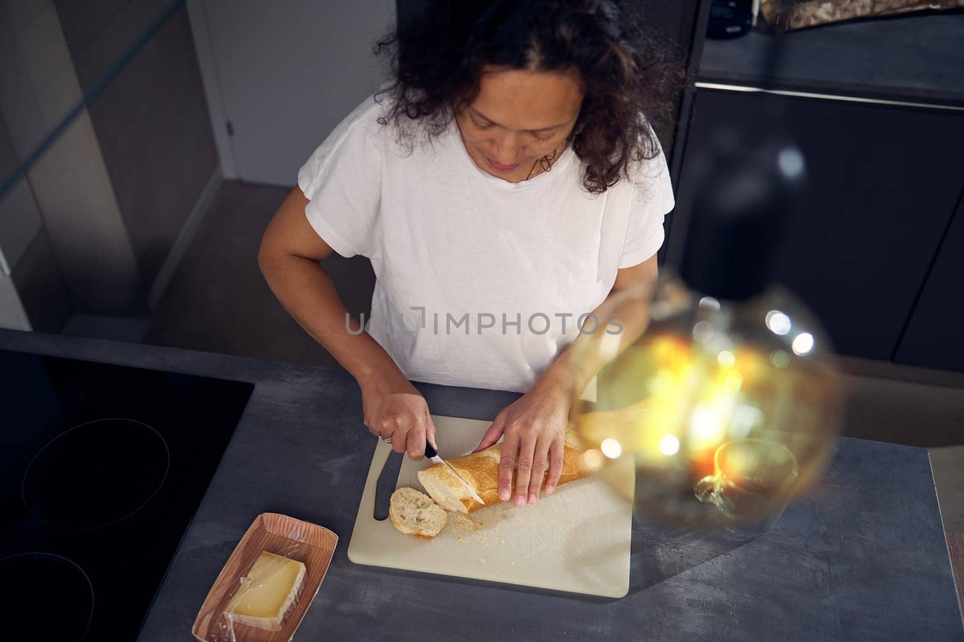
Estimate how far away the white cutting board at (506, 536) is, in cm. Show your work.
Edge pixels: (363, 486), (632, 522)
Actual size ≈ 35.7 cm
Apparent size = √((632 - 363)² + (522 - 486)²) = 271 px
Focal length ≈ 750 px
Depth = focal length × actual size / apparent size = 750 × 35.7 / 271 = 98.8 cm
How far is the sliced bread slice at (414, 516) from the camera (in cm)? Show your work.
Edge pixels: (388, 512), (447, 513)
Actual size ≈ 7.8 cm
Apparent size = √((447 - 388)² + (513 - 512)²) = 59 px
Depth = focal length × actual size / apparent size = 750 × 7.8 / 59 = 99.2 cm
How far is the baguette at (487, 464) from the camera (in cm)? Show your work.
Edge pixels: (428, 494), (597, 451)
Actual size ≈ 24.1 cm
Apparent size = √((597 - 428)² + (494 - 451)²) = 174 px
Depth = focal length × actual size / apparent size = 750 × 24.1 / 174 = 103.9 cm
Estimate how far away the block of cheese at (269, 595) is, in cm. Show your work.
Edge pixels: (287, 557), (247, 625)
Actual size ≈ 9.5 cm
Apparent size = √((287 - 247)² + (625 - 557)²) = 79 px
Depth = focal length × actual size / apparent size = 750 × 9.5 / 79 = 90.2 cm
